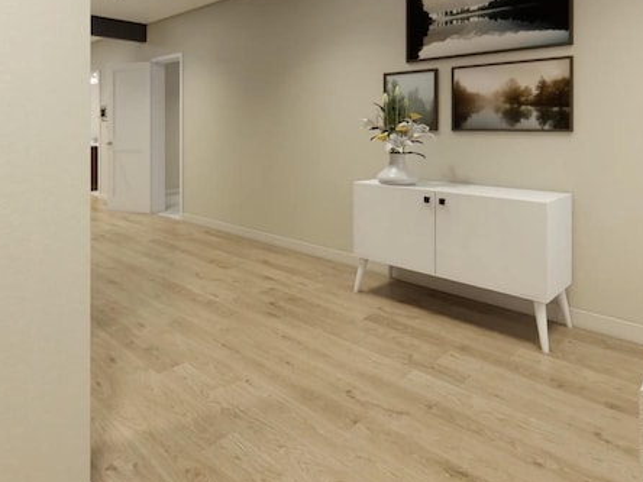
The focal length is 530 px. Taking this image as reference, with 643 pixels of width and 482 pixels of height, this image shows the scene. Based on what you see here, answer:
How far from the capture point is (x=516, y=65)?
10.6ft

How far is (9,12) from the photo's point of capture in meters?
1.16

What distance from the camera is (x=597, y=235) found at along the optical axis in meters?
3.02

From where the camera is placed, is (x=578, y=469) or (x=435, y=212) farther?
(x=435, y=212)

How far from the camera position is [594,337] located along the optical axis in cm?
299

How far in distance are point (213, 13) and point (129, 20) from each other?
5.04 ft

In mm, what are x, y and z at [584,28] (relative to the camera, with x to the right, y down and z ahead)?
(1426, -1161, 2968)

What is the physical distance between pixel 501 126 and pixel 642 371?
156cm

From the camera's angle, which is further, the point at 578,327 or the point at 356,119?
the point at 356,119

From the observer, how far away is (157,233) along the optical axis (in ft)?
18.3

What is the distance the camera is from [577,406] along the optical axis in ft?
7.34

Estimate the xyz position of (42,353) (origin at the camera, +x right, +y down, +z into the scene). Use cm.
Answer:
(-72, 29, 131)

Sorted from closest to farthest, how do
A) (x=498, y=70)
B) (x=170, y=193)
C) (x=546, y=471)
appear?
(x=546, y=471), (x=498, y=70), (x=170, y=193)

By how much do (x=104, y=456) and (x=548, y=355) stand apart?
2.12 metres

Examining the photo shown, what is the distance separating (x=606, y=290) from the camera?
302 centimetres

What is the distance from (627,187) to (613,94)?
0.50 metres

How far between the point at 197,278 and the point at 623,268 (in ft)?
9.02

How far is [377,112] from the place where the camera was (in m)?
4.03

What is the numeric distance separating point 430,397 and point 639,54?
2.05m

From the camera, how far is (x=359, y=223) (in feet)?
11.7

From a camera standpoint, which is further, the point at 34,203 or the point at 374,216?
the point at 374,216

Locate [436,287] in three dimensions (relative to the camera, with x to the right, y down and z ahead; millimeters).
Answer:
(803, 325, 3770)

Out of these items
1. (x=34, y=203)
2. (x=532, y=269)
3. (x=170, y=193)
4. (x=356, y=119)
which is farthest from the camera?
(x=170, y=193)
